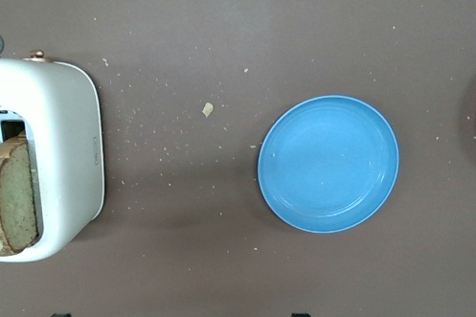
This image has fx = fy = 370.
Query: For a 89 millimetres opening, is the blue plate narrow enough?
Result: no
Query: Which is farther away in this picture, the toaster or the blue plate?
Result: The blue plate is the more distant one.
